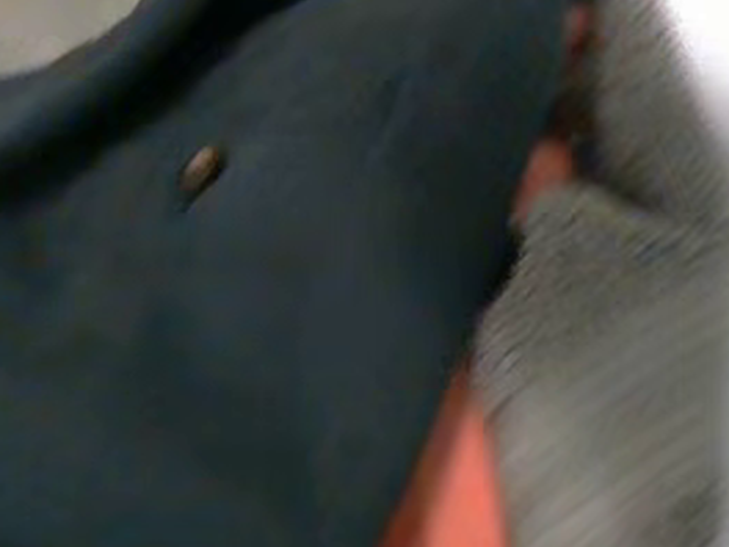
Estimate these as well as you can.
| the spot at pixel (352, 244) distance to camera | 22.8 cm. |
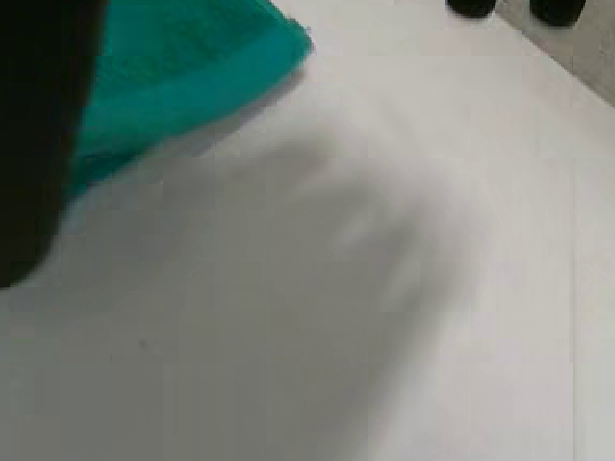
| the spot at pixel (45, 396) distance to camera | 16.1 cm. |
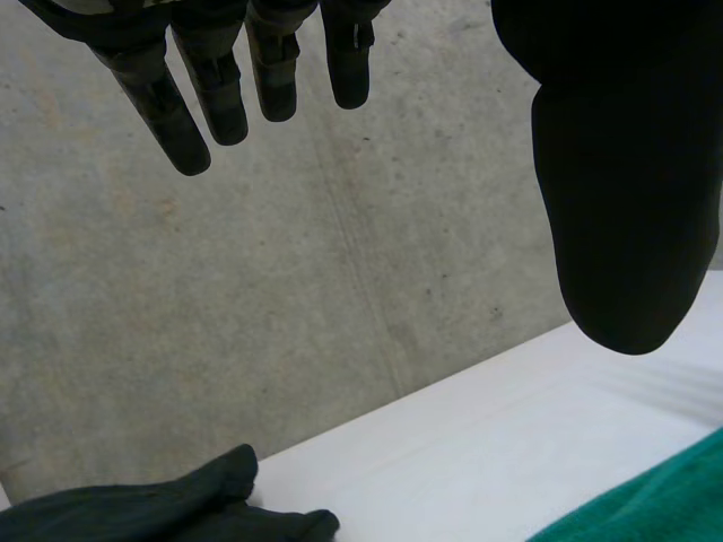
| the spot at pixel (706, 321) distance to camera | 65.1 cm. |
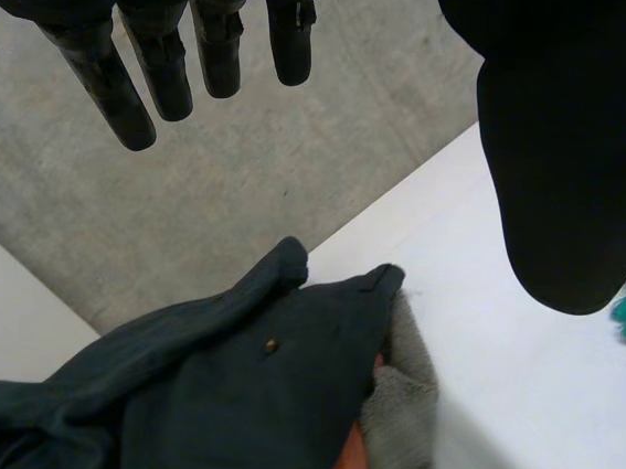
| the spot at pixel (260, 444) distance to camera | 27.7 cm. |
